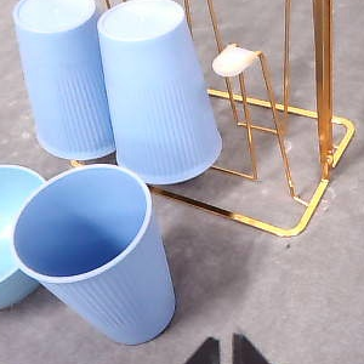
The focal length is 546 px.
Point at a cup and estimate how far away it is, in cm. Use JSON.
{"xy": [98, 253], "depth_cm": 37.3}
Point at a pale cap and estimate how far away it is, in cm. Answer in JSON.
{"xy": [232, 60], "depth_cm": 31.1}
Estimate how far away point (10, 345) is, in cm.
39.3
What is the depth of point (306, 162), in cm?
44.8
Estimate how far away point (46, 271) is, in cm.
32.5
